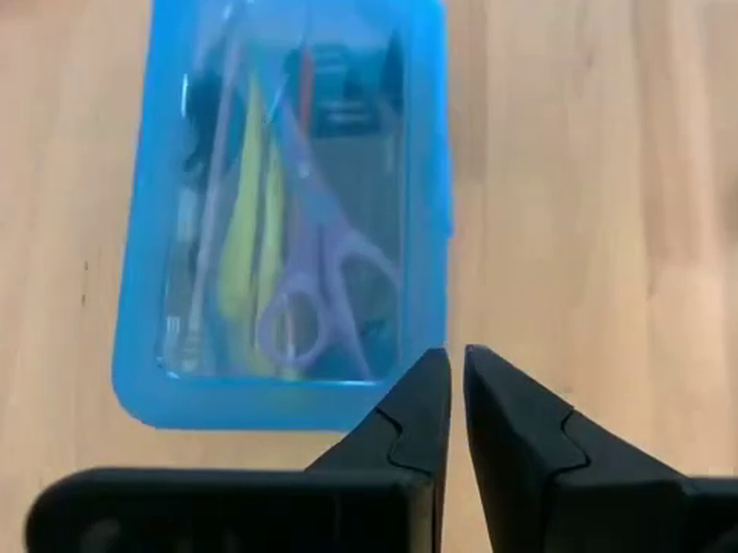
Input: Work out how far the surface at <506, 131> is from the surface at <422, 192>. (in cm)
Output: approx. 6.1 cm
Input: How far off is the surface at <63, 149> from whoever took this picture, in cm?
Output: approx. 25.7 cm
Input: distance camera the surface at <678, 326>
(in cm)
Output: approx. 26.3 cm
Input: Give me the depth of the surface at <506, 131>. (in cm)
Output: approx. 27.5 cm
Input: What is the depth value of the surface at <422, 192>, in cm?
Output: approx. 26.5 cm
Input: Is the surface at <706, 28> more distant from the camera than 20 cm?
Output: yes
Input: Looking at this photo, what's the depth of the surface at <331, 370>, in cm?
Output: approx. 24.8 cm
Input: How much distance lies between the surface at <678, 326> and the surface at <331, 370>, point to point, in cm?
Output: approx. 19.0 cm
